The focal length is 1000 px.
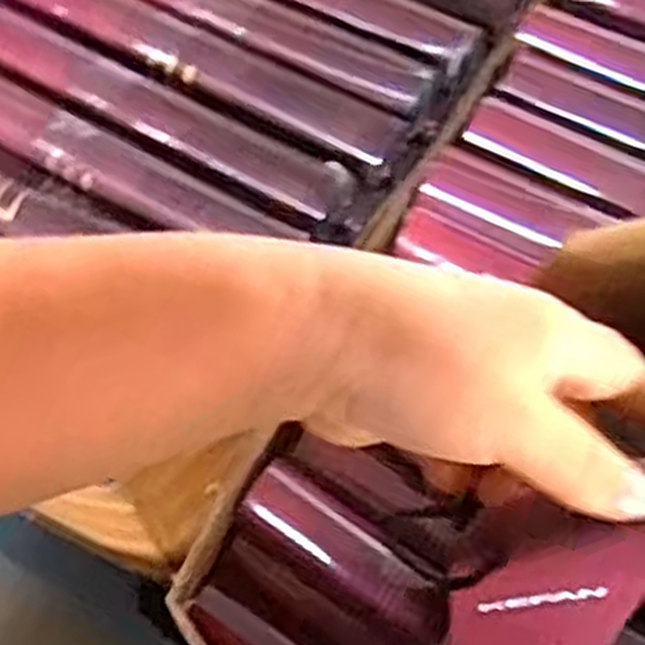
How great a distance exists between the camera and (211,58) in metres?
1.05

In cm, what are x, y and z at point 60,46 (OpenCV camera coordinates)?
(-27.6, -29.1, 105.2)

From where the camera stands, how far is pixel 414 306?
0.28 metres

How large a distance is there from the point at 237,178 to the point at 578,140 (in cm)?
33.4

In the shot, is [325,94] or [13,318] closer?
[13,318]

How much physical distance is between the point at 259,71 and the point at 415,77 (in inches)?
6.41

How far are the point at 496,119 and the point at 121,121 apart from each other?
1.250 feet

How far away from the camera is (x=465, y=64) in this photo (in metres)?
1.03

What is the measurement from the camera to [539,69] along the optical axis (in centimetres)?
101.5

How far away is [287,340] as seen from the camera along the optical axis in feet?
0.95

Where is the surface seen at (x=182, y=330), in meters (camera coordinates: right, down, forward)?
(-0.040, 0.002, 0.287)

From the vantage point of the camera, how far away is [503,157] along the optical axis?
98.6 centimetres

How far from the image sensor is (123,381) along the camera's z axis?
0.29m

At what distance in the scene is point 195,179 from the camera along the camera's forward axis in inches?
39.72

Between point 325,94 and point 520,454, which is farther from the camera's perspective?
point 325,94

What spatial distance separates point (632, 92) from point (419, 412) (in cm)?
81.7

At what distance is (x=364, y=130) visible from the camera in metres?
0.99

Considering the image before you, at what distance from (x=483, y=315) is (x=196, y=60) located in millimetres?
829

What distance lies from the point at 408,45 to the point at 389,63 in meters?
0.03

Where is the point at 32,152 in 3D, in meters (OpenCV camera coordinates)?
(-0.297, -0.174, 1.018)

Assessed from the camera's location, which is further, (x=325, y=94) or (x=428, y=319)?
(x=325, y=94)
